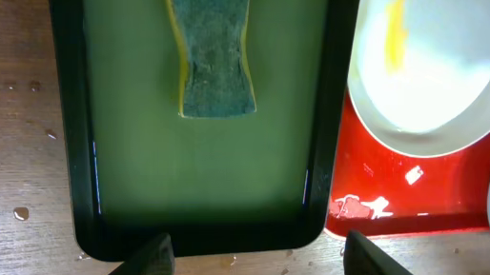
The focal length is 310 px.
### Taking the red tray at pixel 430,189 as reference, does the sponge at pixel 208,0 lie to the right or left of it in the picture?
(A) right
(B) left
(B) left

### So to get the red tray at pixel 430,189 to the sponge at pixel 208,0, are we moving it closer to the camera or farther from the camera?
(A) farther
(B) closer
(B) closer

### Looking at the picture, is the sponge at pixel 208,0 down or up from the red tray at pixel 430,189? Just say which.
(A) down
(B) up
(B) up

